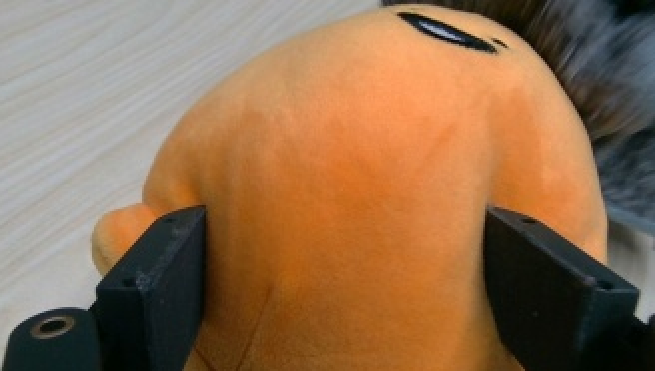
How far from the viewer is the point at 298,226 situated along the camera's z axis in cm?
8.2

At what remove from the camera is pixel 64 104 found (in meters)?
0.217

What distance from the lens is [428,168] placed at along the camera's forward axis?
0.084 meters

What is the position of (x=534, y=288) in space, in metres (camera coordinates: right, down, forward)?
(0.036, 0.018, 0.076)

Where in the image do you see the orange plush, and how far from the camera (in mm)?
(370, 228), 81 mm

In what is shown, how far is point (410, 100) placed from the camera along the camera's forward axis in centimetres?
8.9

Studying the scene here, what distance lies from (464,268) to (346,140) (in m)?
0.033

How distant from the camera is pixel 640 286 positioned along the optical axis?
197mm

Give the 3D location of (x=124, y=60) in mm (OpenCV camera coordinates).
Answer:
(-118, -73, 249)

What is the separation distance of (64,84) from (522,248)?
0.239 metres

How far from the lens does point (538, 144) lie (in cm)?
9.7

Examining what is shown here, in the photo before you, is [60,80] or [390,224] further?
[60,80]

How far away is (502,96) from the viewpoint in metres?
0.097

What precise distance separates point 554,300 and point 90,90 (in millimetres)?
236

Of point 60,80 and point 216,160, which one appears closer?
point 216,160

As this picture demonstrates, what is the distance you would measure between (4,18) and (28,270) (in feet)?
0.627

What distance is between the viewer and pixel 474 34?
0.353 ft

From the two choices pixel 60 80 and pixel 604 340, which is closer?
pixel 604 340
